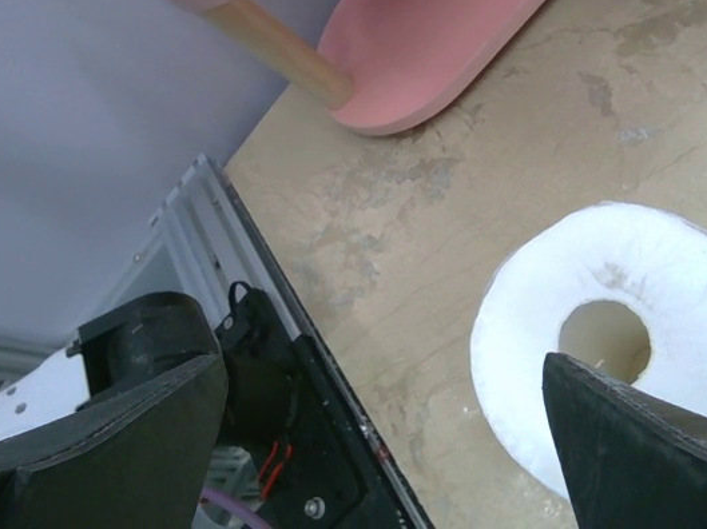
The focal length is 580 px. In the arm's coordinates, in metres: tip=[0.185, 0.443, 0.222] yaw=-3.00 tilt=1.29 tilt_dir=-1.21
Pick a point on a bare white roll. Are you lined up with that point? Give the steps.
Bare white roll: at (624, 254)
Spot straight below the gripper: (626, 437)
Gap right in the picture ≈ 0.040 m
Gap up in the picture ≈ 0.055 m
Picture right, in the arm's axes = (cos(yaw), sin(yaw)) = (cos(-3.00), sin(-3.00)) = (-0.990, -0.141)
Picture up, in the arm's axes = (-sin(yaw), cos(yaw)) = (0.141, -0.990)
Move = gap right × picture right + gap up × picture up = 0.040 × (-0.990, -0.141) + 0.055 × (0.141, -0.990) = (-0.032, -0.060) m
New position = tip + move = (0.185, 0.443) + (-0.032, -0.060) = (0.153, 0.383) m
Distance to move = √((-0.032)² + (-0.060)²) = 0.068 m
Lined up (within 0.02 m)? 0.068 ≥ 0.02, so no
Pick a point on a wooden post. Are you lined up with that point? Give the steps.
Wooden post: at (250, 28)
Spot straight below the gripper: (626, 437)
Gap right in the picture ≈ -0.161 m
Gap up in the picture ≈ 0.267 m
Picture right, in the arm's axes = (cos(yaw), sin(yaw)) = (cos(-3.00), sin(-3.00)) = (-0.990, -0.141)
Picture up, in the arm's axes = (-sin(yaw), cos(yaw)) = (0.141, -0.990)
Move = gap right × picture right + gap up × picture up = -0.161 × (-0.990, -0.141) + 0.267 × (0.141, -0.990) = (0.197, -0.242) m
New position = tip + move = (0.185, 0.443) + (0.197, -0.242) = (0.382, 0.201) m
Distance to move = √(0.197² + (-0.242)²) = 0.312 m
Lined up (within 0.02 m)? 0.312 ≥ 0.02, so no
